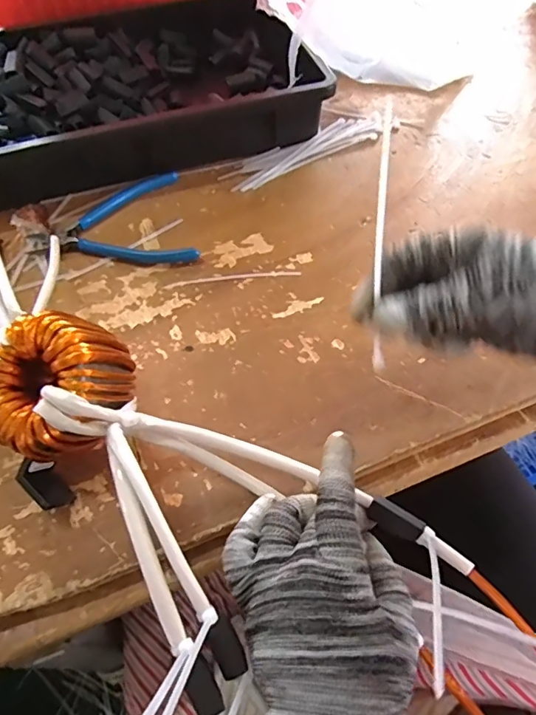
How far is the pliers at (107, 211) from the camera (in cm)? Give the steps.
Edge pixels: (62, 249), (196, 249)
Actual size parallel to the image plane ≈ 12.0 cm
Size in the image = 196 - 62 = 134 px
Focal length ≈ 500 px
Depth = focal length · actual size / size in the image = 500 · 12.0 / 134 = 44.8 cm
